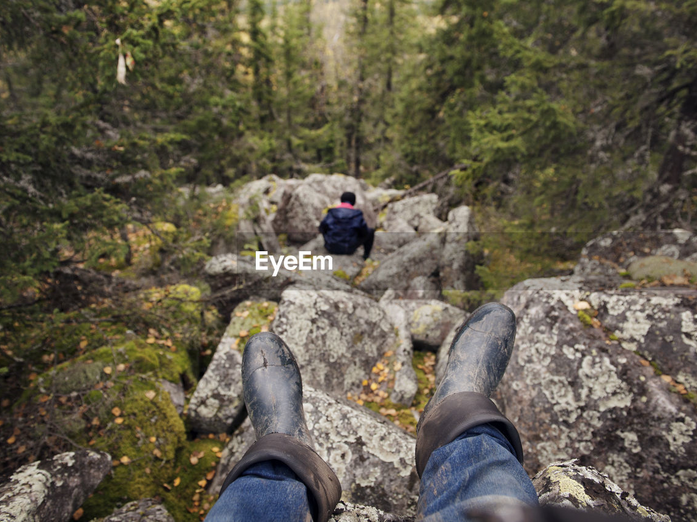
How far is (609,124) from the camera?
5.40m

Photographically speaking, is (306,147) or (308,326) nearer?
(308,326)

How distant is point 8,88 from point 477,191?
16.3 meters

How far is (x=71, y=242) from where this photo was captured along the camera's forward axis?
4029mm

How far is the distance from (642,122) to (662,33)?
2056mm

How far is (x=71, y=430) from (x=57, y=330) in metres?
1.48

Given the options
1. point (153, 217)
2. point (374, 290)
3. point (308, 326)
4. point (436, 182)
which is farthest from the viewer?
point (436, 182)

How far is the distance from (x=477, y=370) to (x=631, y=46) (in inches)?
280

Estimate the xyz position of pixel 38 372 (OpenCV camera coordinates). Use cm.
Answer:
(-334, 120, 365)

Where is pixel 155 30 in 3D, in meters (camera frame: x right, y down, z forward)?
(-2.39, -2.86, 4.16)

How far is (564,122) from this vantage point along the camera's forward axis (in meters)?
5.03

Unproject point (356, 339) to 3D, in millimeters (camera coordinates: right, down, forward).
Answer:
(107, 1004, 4249)

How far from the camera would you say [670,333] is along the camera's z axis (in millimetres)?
2860

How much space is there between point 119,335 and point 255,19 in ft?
43.5

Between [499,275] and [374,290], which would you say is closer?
[499,275]

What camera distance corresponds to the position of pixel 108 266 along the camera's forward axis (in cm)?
912

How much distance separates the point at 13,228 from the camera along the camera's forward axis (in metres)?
3.63

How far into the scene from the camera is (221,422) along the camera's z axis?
3739 mm

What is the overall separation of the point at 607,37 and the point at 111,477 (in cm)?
1061

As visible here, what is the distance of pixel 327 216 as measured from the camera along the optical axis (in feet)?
22.9

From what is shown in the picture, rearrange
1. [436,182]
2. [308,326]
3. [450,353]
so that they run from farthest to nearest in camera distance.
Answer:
[436,182], [308,326], [450,353]

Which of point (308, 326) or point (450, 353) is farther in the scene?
point (308, 326)

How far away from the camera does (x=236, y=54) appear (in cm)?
1228
